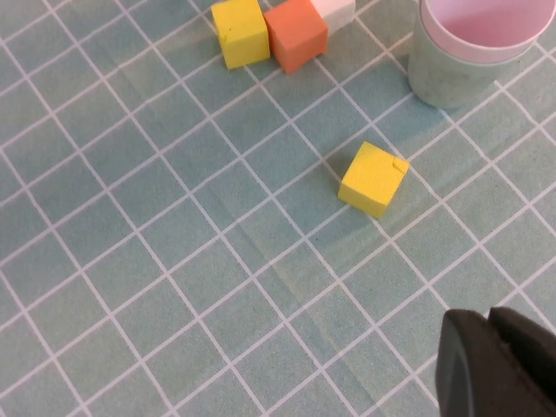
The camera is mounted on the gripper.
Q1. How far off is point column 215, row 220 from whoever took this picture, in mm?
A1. 388

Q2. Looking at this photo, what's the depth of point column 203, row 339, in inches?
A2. 14.4

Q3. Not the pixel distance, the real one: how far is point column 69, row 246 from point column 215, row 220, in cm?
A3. 10.8

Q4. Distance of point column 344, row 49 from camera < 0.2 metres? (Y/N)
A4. N

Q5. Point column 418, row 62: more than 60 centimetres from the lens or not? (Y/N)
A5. N

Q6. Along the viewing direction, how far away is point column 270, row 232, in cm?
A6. 38.4

